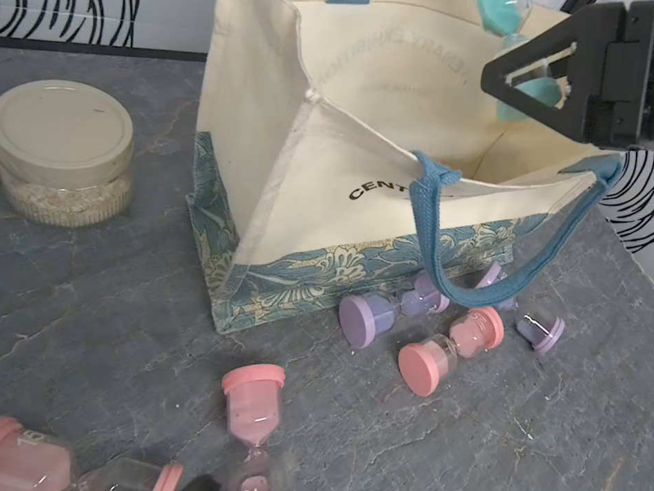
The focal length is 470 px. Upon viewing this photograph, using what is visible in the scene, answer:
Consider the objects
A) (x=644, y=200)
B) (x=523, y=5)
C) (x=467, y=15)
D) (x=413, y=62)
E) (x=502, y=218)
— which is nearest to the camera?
(x=523, y=5)

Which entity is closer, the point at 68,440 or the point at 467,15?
the point at 68,440

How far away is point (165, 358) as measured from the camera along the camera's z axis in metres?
0.381

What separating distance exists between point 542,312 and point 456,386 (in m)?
0.160

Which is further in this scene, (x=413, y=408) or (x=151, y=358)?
(x=413, y=408)

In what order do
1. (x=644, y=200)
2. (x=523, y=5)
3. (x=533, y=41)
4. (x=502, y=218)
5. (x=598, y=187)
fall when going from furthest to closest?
(x=644, y=200) > (x=502, y=218) > (x=598, y=187) > (x=523, y=5) > (x=533, y=41)

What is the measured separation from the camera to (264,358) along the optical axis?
15.67 inches

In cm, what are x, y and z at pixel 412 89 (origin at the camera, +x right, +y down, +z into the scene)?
(8.3, -13.9, 43.0)

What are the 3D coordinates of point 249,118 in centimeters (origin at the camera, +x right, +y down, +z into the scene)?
(-4.6, -7.7, 31.7)

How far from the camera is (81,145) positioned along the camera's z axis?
365 mm

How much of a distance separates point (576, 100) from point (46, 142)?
340 millimetres

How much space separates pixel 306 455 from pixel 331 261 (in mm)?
137

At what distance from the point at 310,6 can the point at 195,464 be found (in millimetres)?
300

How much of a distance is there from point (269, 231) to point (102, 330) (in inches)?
6.03

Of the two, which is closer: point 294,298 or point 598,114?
point 598,114

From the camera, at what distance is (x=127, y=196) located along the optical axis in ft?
1.391

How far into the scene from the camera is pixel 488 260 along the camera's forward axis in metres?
0.496

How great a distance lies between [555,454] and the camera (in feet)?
1.374

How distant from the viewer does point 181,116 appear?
1.648 ft

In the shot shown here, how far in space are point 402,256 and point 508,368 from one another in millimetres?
171

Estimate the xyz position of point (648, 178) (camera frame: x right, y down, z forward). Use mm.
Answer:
(501, -97, 632)

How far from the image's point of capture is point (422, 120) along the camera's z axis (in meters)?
0.457

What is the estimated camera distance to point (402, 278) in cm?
45.4
